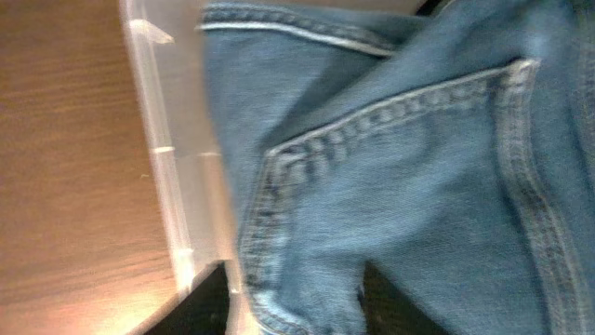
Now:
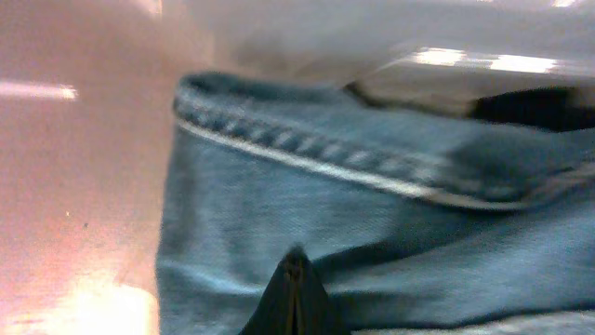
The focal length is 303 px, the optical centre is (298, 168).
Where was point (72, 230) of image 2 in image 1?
[151, 188]
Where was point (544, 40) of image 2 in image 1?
out of view
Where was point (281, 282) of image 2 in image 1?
on the gripper
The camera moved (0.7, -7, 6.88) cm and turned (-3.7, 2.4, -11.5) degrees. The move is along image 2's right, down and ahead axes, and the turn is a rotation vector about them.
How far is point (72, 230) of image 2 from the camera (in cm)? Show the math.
Match in image 1: (151, 188)
Lens distortion: small
Without the rotation = (151, 188) rotated by (3.7, -2.4, 11.5) degrees = (136, 137)
Disparity in y = 137 − 230 = -93 px
Pixels from centre = 137 − 168 = -31 px
Depth = (focal length × move down − pixels from centre × move ahead) / disparity = (303 × (-7) − (-31) × 6.88) / (-93) = (-2121 − (-213.28)) / (-93) = -1907.72 / (-93) = 20.5 cm
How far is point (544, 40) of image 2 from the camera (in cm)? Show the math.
Match in image 1: out of view, so can't triangulate
Depth ≈ 19.2 cm
